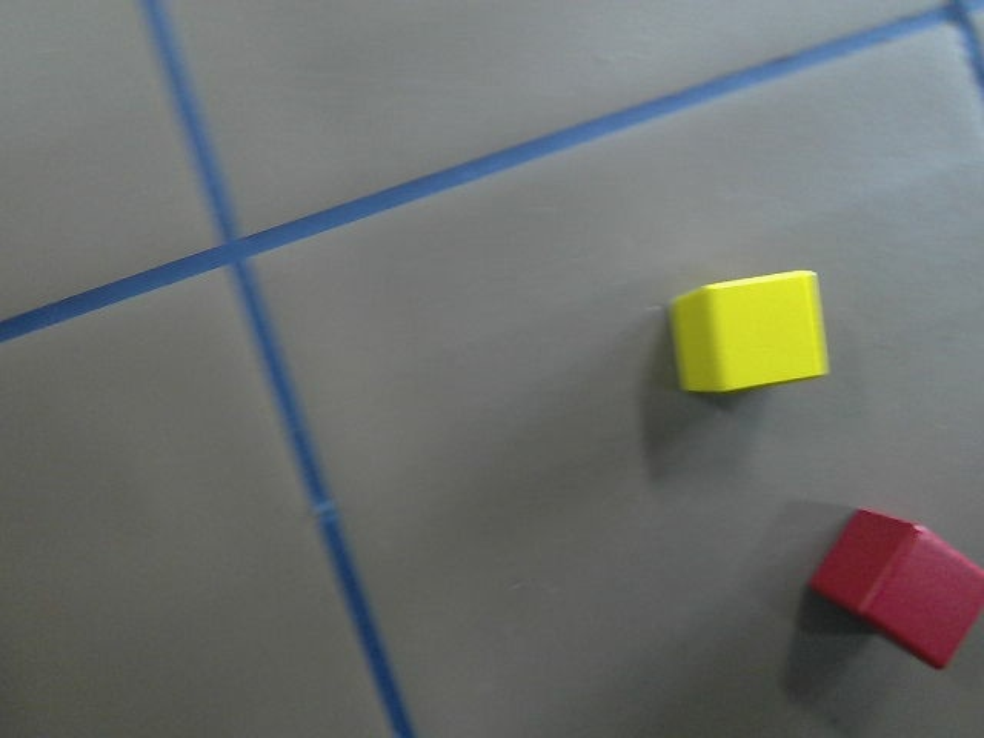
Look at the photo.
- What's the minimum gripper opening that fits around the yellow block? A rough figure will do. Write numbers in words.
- forty-seven millimetres
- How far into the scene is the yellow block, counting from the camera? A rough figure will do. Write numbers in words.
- three hundred eighteen millimetres
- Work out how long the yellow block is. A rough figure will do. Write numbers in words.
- sixty-seven millimetres
